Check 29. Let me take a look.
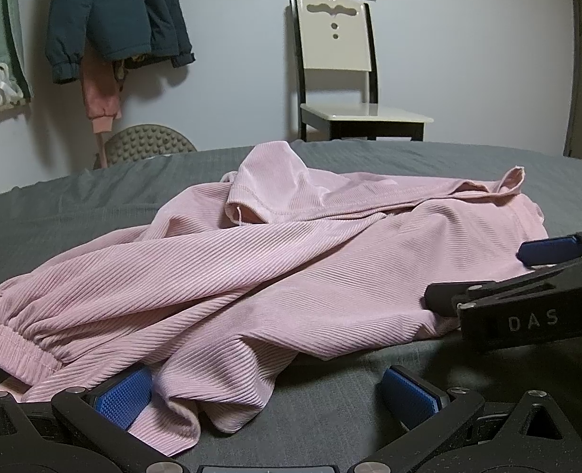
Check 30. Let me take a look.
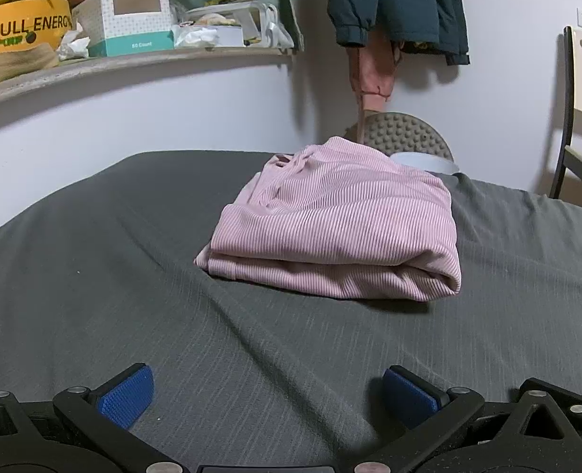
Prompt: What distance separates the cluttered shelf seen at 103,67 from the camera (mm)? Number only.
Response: 386

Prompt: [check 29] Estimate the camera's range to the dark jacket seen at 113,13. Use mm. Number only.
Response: 832

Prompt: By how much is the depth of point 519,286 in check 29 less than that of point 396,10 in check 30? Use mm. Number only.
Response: 696

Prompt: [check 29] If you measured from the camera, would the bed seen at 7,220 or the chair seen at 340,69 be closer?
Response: bed

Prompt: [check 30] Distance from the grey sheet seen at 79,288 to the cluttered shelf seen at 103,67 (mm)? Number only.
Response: 341

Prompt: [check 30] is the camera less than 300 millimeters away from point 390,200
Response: yes

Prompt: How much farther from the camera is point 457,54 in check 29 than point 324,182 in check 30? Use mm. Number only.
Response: 1295

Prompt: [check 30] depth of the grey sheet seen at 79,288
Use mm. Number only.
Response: 196

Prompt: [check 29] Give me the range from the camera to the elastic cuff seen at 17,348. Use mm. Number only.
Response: 110

